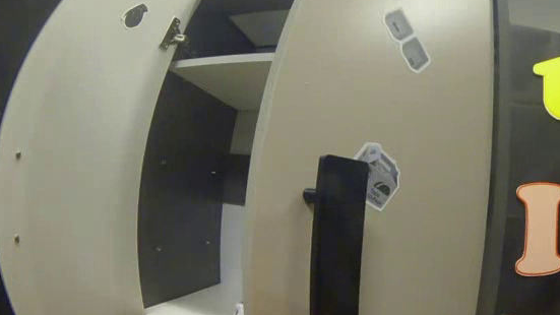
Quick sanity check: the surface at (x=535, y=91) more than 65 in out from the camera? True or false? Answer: False
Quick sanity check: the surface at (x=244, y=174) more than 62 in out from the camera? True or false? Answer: False
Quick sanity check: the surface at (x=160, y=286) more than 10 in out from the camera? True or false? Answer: True
